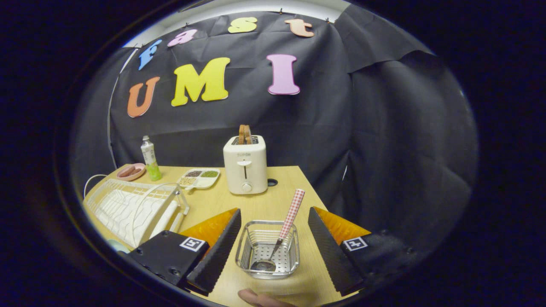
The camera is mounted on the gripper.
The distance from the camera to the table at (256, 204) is 403 millimetres.
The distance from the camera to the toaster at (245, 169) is 398 millimetres.
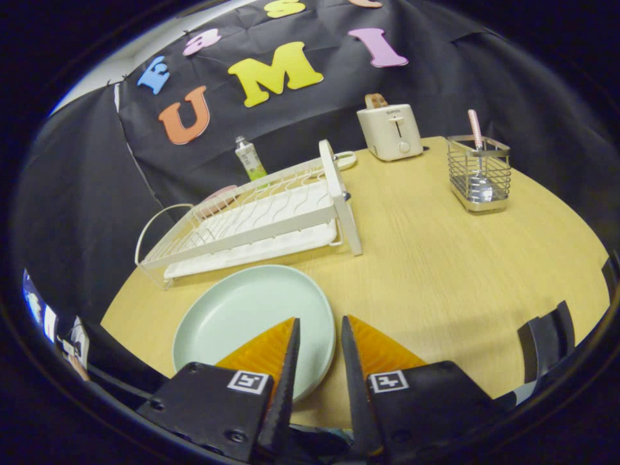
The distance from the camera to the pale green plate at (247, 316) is 231 millimetres.
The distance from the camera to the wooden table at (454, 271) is 196 millimetres.
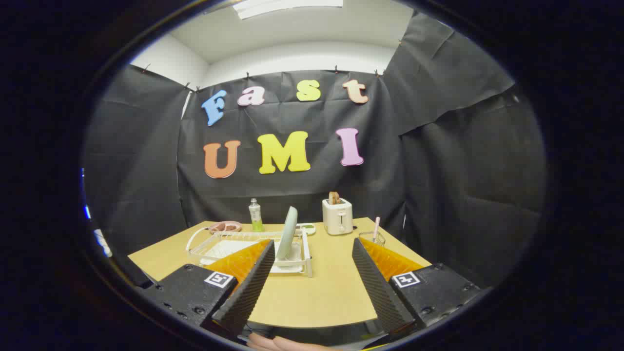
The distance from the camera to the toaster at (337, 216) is 749 millimetres.
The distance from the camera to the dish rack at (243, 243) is 611 millimetres.
